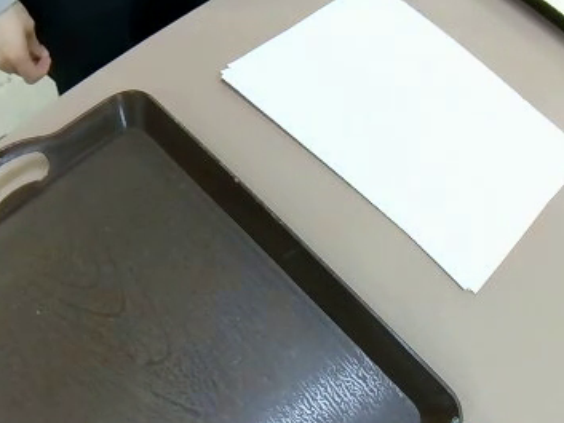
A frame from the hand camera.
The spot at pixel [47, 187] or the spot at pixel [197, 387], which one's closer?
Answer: The spot at pixel [197, 387].
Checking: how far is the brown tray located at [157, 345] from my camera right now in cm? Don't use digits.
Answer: Forty-one centimetres.
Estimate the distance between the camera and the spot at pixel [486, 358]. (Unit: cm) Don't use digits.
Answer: Forty-two centimetres.
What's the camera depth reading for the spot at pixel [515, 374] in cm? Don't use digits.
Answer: Forty-two centimetres.
